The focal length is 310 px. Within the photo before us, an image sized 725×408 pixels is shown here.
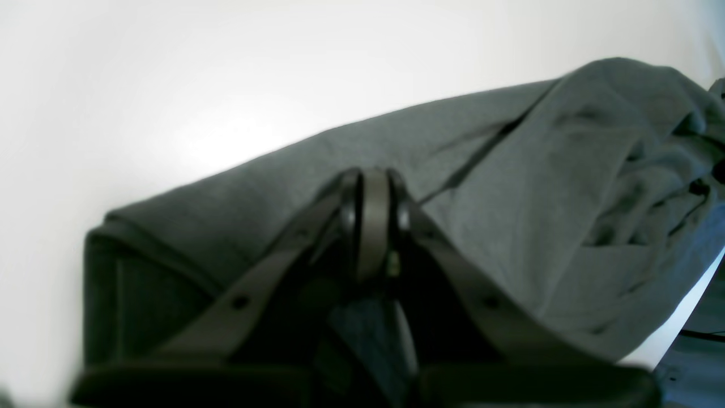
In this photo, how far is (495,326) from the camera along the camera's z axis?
0.06 metres

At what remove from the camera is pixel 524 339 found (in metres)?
0.06
